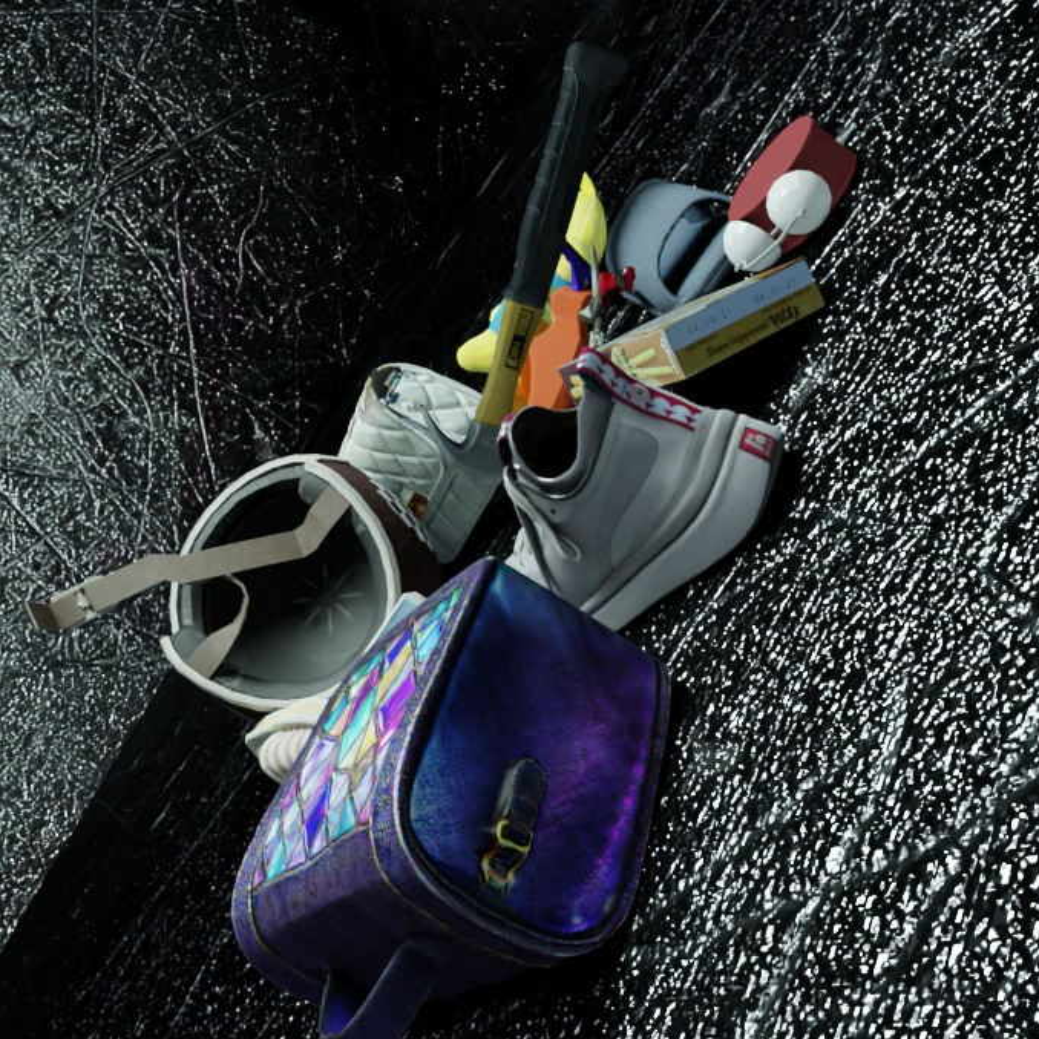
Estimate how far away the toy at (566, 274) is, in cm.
142.5
